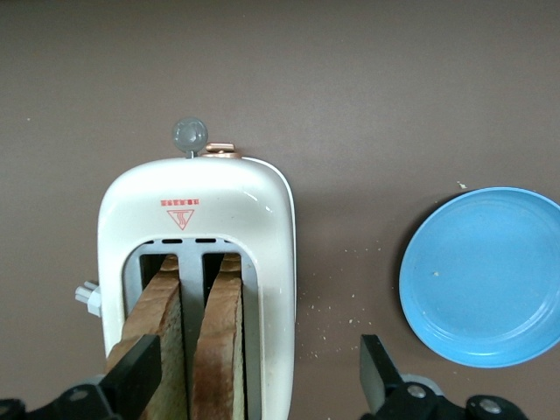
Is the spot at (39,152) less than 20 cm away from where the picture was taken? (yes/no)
No
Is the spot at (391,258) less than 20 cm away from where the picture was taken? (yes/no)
No
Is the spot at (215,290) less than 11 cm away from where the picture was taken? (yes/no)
No
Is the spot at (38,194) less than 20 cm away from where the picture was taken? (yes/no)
No
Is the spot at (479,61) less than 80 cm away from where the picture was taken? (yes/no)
Yes
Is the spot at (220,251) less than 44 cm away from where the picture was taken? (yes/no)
Yes
